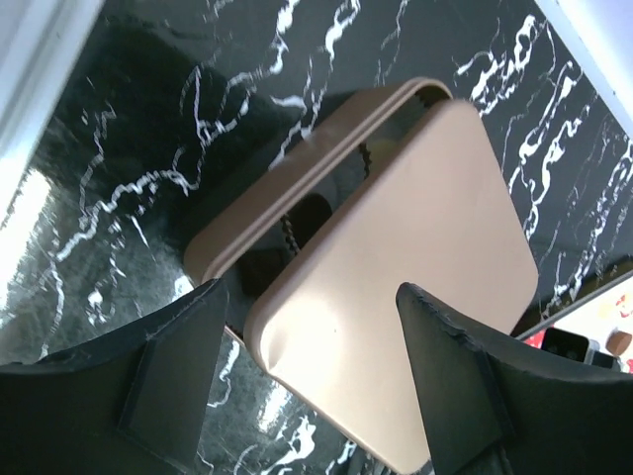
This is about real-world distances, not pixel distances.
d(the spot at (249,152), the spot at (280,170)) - 23mm
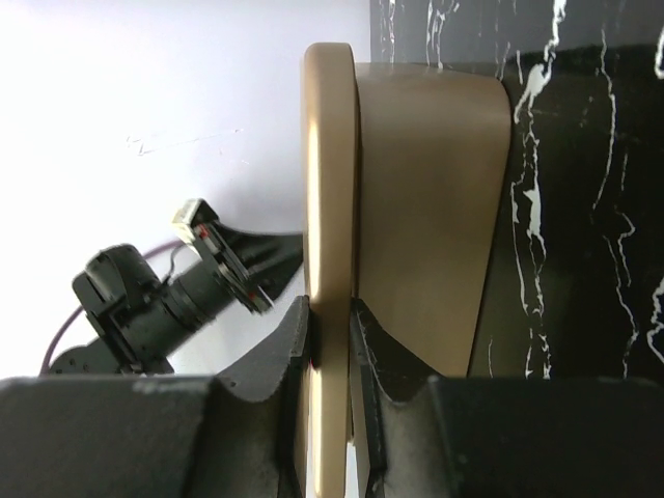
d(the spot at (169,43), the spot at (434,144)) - 460mm
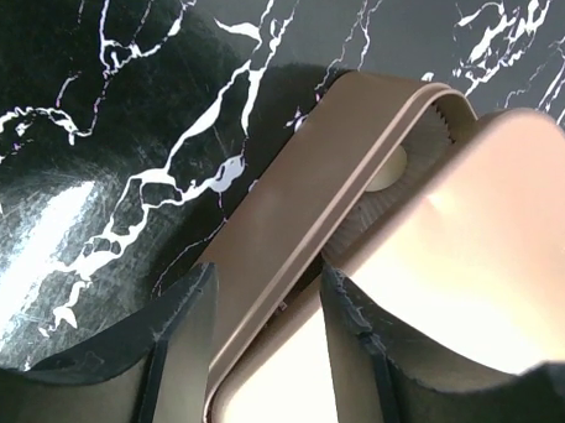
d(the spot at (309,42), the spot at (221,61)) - 47mm
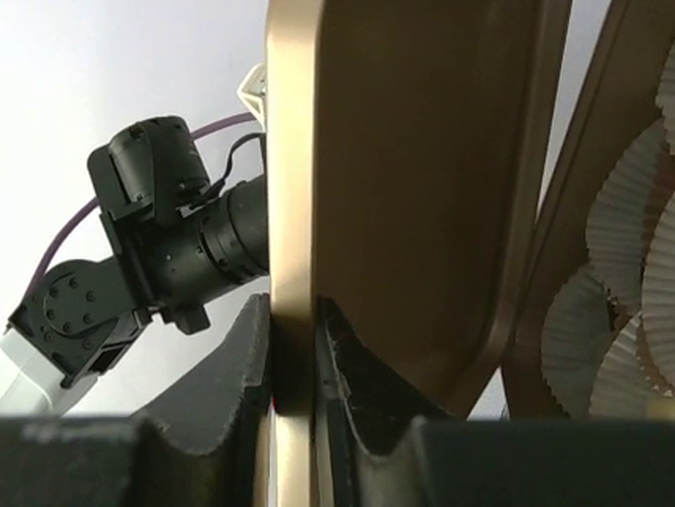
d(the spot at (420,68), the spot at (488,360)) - 145mm
